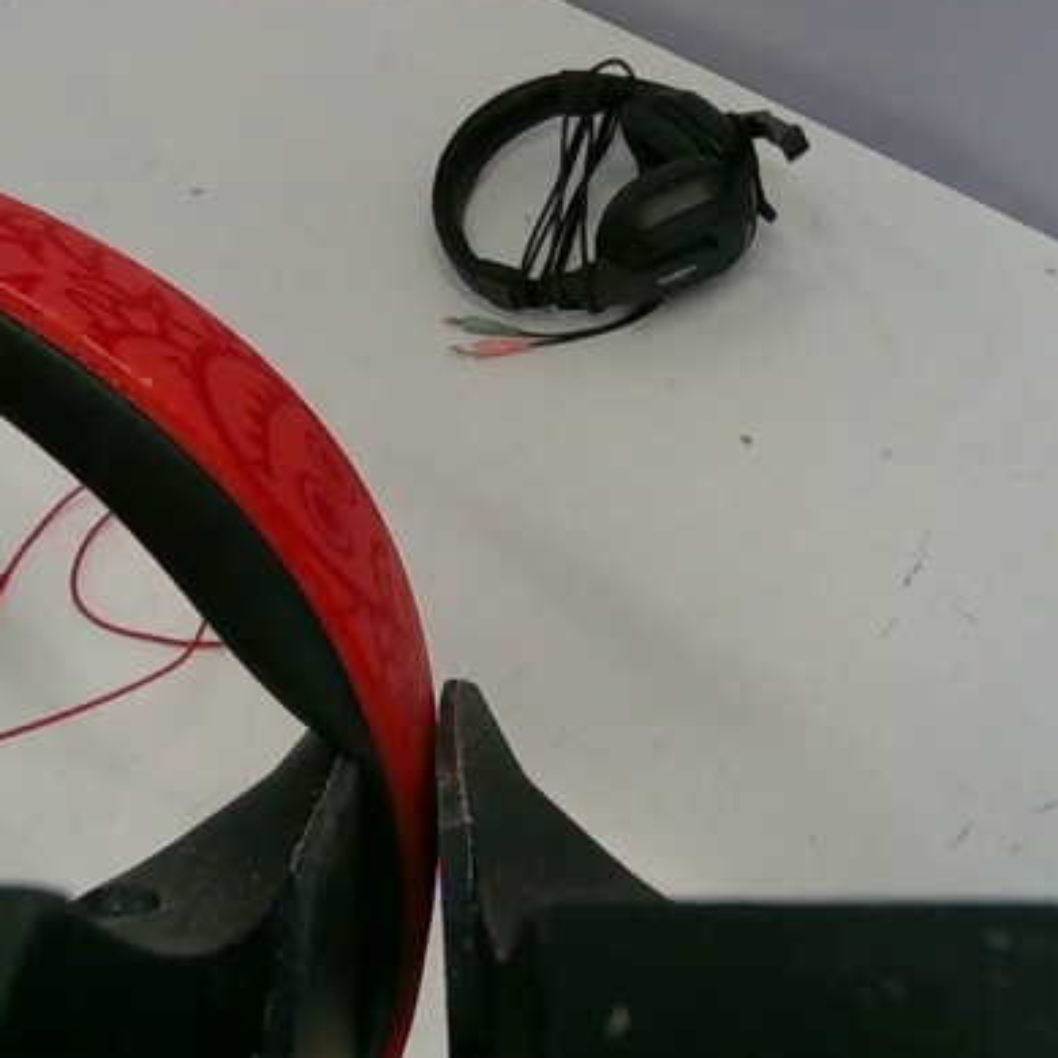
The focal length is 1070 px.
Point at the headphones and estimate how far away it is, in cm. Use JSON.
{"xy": [684, 221], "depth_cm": 57.0}
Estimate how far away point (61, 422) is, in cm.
10.2
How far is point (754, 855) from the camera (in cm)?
49.1
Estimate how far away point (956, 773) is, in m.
0.494
